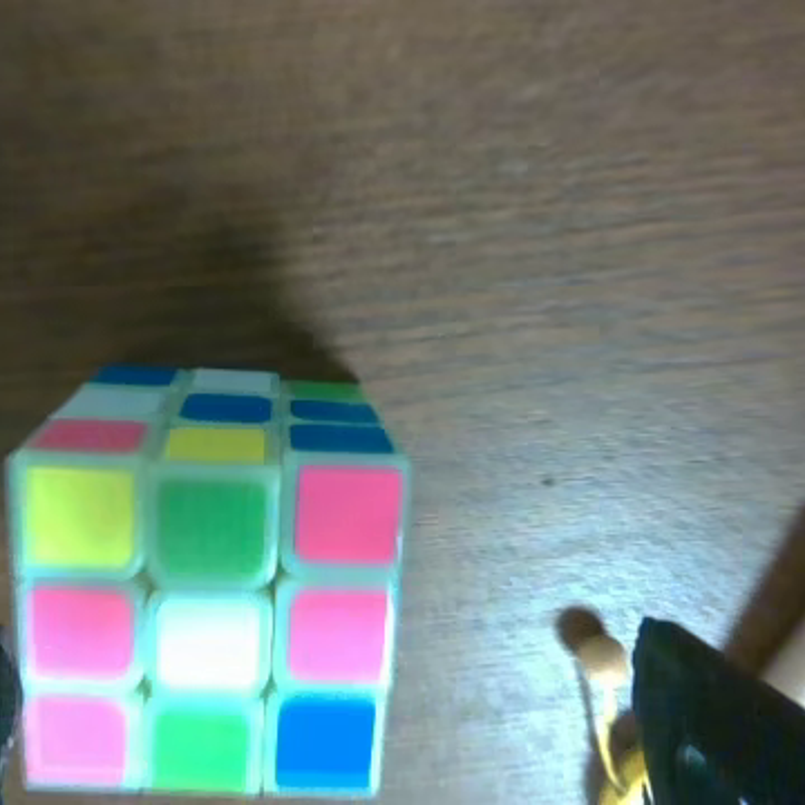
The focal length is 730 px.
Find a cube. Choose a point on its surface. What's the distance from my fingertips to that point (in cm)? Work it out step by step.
Where the fingertips would meet: at (305, 666), depth ≈ 9.5 cm
Cube: at (211, 481), depth ≈ 10.2 cm
Ahead = object depth - fingertip depth = 10.2 - 9.5 = 0.7 cm
Right of the fingertips ≈ -1.3 cm
Down from the fingertips ≈ -2.3 cm
Distance = √(ahead² + right² + down²) = √(0.7² + (-1.3)² + (-2.3)²) = 2.7 cm
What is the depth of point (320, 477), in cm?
10.3
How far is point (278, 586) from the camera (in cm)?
10.8
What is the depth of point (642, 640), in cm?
9.3
